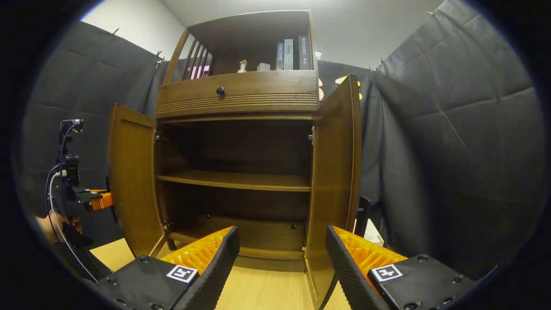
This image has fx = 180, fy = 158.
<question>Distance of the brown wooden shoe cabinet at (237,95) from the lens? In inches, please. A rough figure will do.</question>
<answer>19 inches</answer>
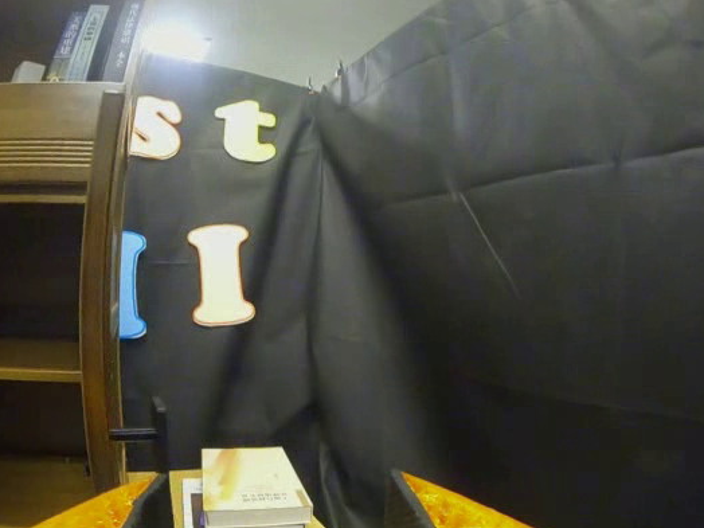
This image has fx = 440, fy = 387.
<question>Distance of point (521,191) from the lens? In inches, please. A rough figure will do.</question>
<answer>27 inches</answer>
